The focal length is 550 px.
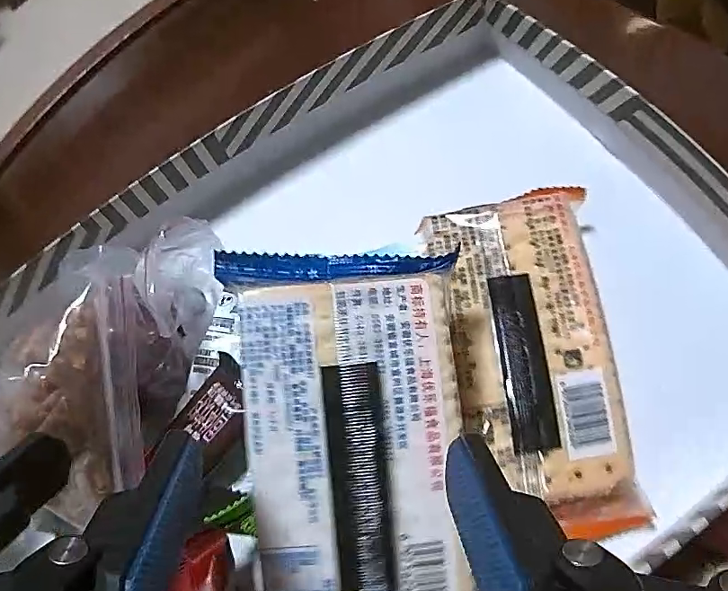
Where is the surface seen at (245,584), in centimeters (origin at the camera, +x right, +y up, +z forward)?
(-4.0, -10.1, 17.3)

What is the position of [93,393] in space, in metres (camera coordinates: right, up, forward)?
(-0.086, -0.031, 0.161)

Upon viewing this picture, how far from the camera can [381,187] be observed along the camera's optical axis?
0.24m

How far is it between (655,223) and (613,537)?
0.396ft

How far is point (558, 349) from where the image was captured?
6.53 inches

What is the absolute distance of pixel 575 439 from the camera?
0.500 ft

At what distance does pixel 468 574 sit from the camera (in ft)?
0.43

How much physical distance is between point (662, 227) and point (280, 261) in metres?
0.15

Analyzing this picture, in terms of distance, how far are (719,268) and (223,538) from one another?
206 mm

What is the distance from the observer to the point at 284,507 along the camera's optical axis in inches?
5.08

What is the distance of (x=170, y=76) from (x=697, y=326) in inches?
12.77

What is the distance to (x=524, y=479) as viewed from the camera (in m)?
0.15

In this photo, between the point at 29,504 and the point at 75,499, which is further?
the point at 75,499

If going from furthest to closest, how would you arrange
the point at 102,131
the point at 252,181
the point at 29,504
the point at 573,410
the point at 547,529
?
the point at 102,131
the point at 252,181
the point at 573,410
the point at 29,504
the point at 547,529

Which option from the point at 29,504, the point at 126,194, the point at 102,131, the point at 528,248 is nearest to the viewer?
the point at 29,504

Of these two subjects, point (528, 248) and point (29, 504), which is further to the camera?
point (528, 248)

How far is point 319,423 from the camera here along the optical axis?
0.14 m

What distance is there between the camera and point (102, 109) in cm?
32.8

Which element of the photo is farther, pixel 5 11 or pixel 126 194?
pixel 5 11

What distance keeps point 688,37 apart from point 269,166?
234 mm

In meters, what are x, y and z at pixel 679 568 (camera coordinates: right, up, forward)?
(0.112, -0.093, 0.153)

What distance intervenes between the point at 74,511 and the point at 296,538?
3.70 inches

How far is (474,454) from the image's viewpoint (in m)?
0.11
